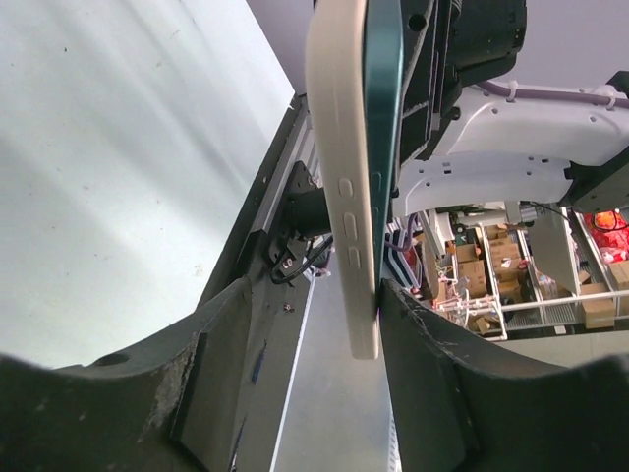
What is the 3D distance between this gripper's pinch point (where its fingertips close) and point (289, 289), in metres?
0.34

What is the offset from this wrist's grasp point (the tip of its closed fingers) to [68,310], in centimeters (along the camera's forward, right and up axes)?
(9.8, -16.1, -2.9)

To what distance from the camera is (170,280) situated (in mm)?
329

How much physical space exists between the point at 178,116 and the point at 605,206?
459 mm

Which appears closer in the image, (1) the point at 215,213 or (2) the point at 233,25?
(1) the point at 215,213

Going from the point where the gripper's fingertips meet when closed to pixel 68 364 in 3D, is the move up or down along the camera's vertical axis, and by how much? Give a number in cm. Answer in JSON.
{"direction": "down", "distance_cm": 6.2}

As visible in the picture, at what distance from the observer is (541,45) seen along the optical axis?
59.0 centimetres

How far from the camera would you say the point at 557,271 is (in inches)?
39.71

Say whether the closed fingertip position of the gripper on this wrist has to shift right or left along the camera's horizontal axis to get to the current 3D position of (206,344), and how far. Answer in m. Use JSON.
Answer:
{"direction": "left", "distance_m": 0.024}

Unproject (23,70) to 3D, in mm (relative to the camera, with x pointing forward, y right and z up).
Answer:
(255, -198, 113)

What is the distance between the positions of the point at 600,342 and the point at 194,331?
482.6 cm

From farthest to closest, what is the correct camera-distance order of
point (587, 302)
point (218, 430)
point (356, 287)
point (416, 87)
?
point (587, 302)
point (416, 87)
point (356, 287)
point (218, 430)

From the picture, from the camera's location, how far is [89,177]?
11.09 inches

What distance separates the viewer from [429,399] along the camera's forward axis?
80 mm

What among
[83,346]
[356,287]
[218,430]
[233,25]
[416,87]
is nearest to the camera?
[218,430]

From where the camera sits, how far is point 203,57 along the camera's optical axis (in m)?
0.44

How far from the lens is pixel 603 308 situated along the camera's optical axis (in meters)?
3.76

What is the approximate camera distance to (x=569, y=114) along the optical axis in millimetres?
335

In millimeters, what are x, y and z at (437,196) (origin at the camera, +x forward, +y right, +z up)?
(433, 135, 48)

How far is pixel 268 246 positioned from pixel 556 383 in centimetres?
42.4

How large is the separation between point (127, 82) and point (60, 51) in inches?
2.20

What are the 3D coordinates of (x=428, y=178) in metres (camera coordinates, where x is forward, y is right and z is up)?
(0.430, 0.124, 0.068)

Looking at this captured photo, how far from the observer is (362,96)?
8.4 cm

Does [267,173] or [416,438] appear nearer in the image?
[416,438]

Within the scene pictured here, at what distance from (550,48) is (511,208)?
0.46m

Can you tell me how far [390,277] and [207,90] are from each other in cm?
62.6

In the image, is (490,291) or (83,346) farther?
(490,291)
